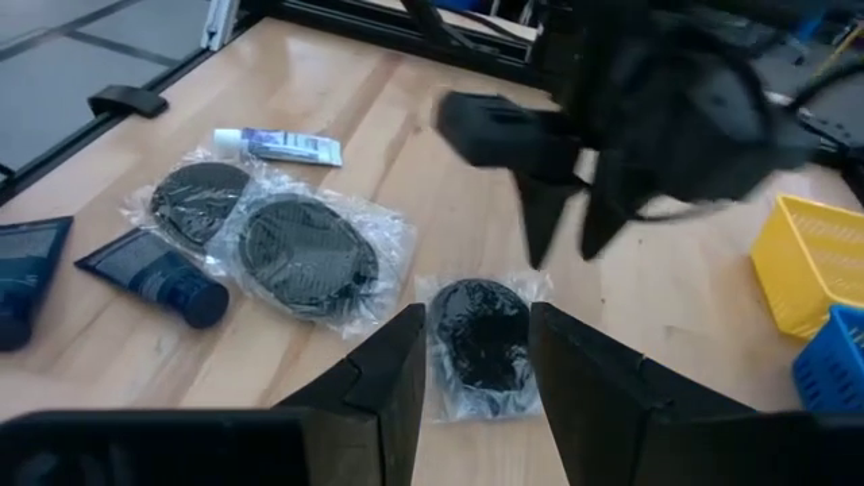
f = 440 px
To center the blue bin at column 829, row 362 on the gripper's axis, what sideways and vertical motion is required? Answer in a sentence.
It's 236 mm to the right and 108 mm down.

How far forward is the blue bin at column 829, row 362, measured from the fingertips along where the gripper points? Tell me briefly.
132 mm ahead.

